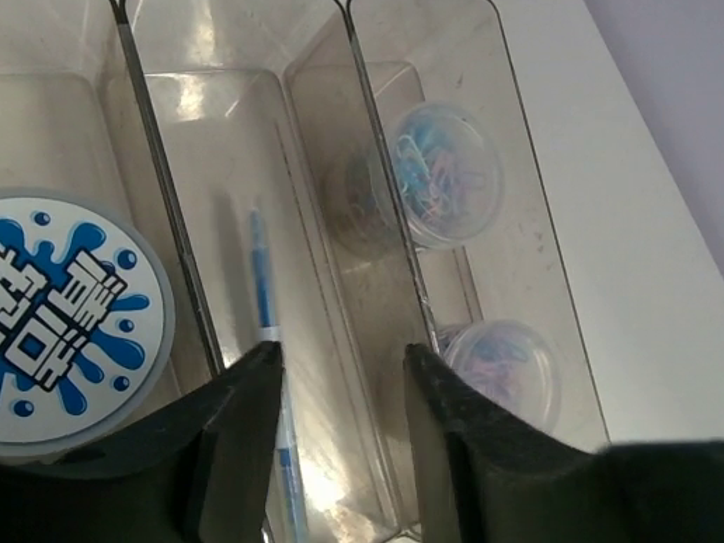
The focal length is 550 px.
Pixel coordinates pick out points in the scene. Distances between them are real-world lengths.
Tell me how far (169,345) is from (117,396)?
1.8cm

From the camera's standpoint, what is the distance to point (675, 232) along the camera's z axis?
39.1 cm

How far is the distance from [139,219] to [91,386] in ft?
0.305

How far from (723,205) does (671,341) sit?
10.8cm

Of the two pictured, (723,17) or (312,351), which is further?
(723,17)

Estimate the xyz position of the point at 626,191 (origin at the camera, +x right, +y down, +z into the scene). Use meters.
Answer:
(0.178, -0.054, 0.369)

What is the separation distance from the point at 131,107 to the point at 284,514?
0.541 ft

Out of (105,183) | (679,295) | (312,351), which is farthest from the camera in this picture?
(679,295)

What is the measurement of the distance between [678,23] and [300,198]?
275mm

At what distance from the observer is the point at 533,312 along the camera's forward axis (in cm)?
25.2

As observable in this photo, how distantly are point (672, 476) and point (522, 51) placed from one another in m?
0.346

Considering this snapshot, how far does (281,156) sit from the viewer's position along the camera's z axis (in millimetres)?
245

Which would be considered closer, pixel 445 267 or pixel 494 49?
pixel 494 49

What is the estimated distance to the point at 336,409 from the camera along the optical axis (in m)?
0.241

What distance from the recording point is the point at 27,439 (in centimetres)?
12.4

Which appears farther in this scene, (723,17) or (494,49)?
(723,17)

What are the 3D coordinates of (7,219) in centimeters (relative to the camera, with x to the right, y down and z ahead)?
(-8.3, -1.2, 12.8)

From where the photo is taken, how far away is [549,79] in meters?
0.344

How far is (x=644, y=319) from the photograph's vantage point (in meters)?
0.360

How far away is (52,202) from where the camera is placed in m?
0.133

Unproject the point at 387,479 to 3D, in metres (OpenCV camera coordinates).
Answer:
(0.012, 0.096, 0.249)

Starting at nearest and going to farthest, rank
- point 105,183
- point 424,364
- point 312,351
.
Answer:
point 424,364
point 105,183
point 312,351

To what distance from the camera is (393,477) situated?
250 mm
